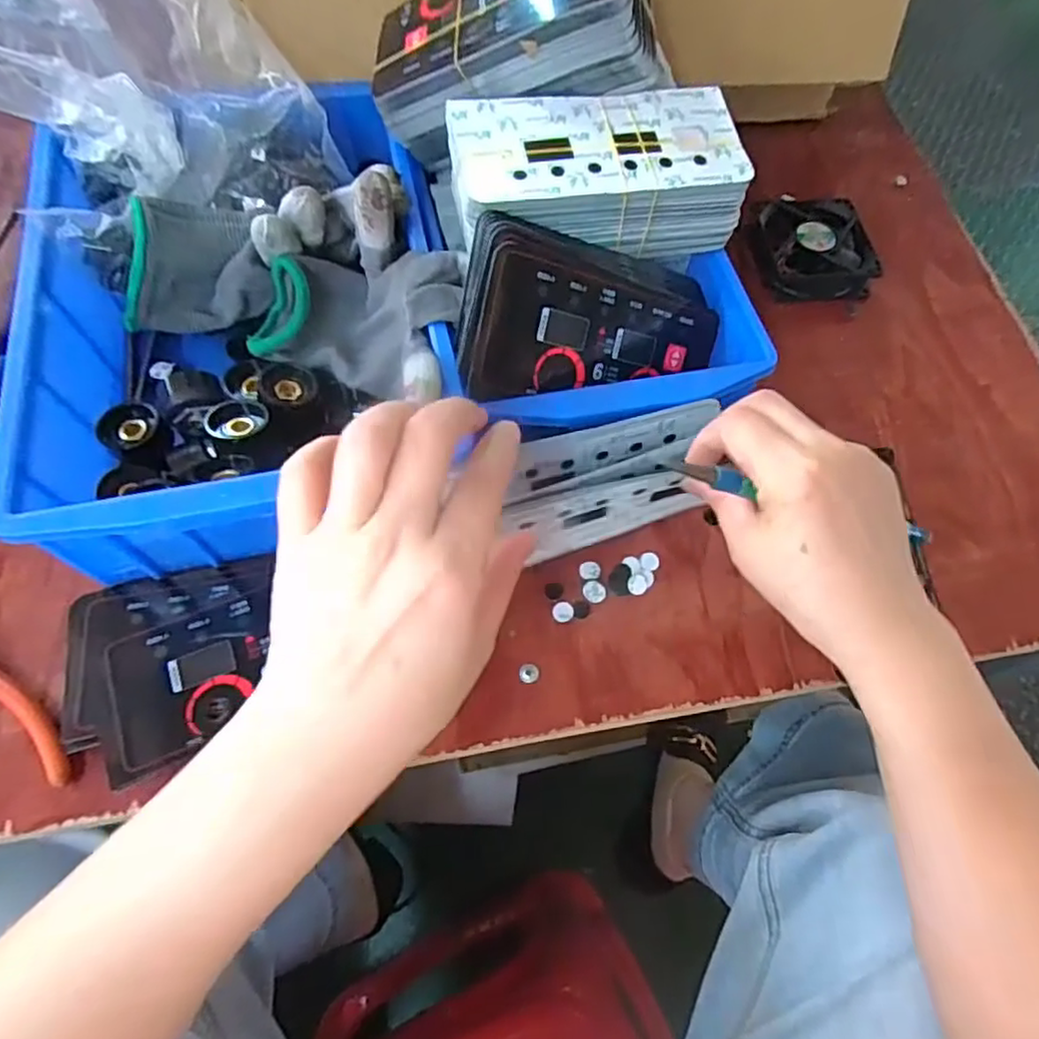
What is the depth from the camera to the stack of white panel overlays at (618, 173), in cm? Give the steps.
Edges: (451, 183), (753, 167)
Real size across the line of sight ≈ 16.9 cm
Size in the image = √((753 − 451)² + (183 − 167)²) = 302 px
Focal length ≈ 670 px
Distance = focal length × real size / size in the image = 670 × 16.9 / 302 = 37.5 cm
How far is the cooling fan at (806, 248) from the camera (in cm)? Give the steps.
Edges: (750, 248), (874, 248)
Real size across the line of sight ≈ 9.3 cm
Size in the image = 874 − 750 = 124 px
Distance = focal length × real size / size in the image = 670 × 9.3 / 124 = 50.3 cm
